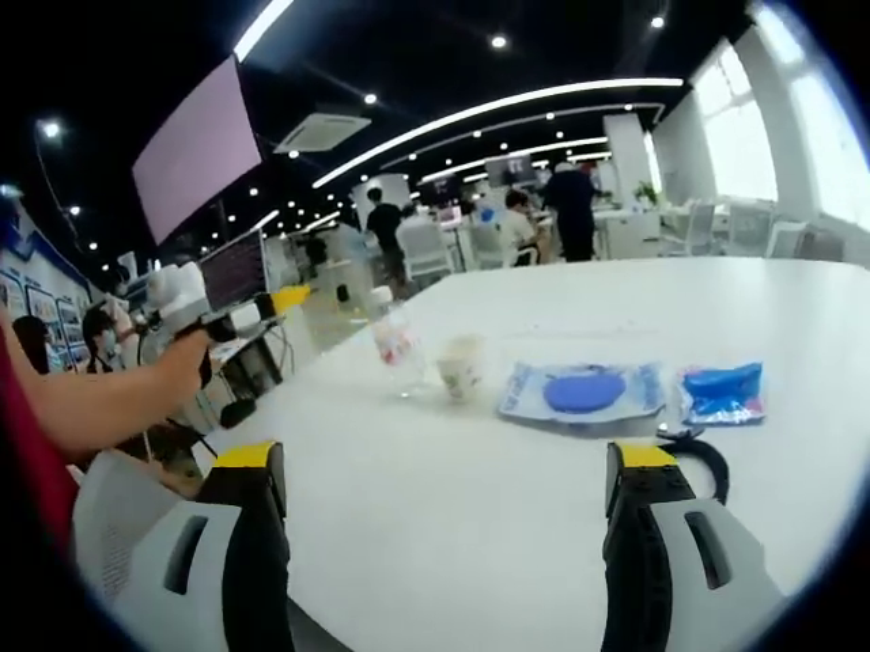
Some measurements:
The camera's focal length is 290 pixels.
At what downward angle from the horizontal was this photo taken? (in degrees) 20°
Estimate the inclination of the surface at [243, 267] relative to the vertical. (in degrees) 15°
